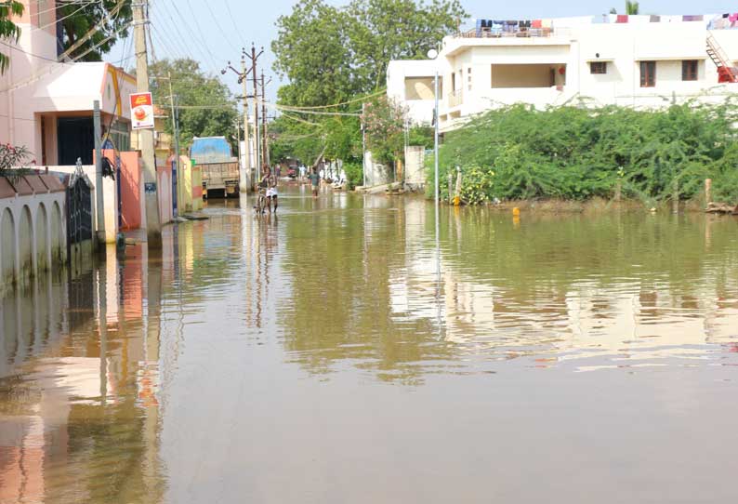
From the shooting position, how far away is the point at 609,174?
4062cm

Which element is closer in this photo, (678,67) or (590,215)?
(590,215)

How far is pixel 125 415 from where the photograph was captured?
827cm

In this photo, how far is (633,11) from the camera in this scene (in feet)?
223

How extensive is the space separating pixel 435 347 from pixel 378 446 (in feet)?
12.9

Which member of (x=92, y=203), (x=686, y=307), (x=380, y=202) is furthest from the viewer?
(x=380, y=202)

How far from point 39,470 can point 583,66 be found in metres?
49.4

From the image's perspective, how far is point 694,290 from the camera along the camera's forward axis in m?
15.3

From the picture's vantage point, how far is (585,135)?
41406 millimetres

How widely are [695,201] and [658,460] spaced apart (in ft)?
106

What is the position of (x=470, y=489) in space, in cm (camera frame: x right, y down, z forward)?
(62, 145, 626)

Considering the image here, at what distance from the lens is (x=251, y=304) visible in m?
14.8

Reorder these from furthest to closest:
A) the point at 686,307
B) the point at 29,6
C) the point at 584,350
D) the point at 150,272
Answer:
the point at 29,6, the point at 150,272, the point at 686,307, the point at 584,350

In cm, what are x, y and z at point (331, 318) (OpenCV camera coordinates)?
(-49, 86, 1328)

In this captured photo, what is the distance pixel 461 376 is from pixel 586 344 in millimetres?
2162

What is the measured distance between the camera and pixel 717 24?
59.9 metres

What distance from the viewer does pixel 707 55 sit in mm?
53875

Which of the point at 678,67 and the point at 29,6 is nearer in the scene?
the point at 29,6

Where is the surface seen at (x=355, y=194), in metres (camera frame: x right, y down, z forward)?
(-0.87, -3.71, 66.31)

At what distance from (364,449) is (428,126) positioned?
2425 inches

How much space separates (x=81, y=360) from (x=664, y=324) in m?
6.77

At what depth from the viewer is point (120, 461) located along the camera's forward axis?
6.92 m
